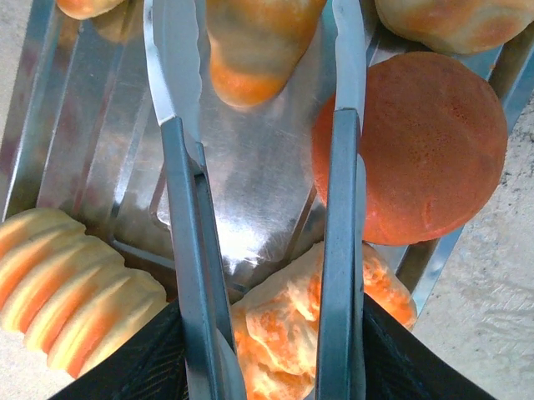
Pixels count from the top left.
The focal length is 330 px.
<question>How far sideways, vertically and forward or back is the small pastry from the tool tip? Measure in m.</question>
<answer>left by 0.008 m; up by 0.064 m; forward by 0.094 m</answer>
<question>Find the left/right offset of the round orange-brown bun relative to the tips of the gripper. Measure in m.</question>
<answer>right by 0.061 m</answer>
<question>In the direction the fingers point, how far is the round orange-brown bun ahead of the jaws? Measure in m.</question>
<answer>about 0.063 m</answer>
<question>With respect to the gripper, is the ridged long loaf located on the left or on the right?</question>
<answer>left</answer>
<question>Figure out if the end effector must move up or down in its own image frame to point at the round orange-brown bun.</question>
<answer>up</answer>
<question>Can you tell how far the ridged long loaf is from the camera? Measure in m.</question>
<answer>about 0.156 m</answer>
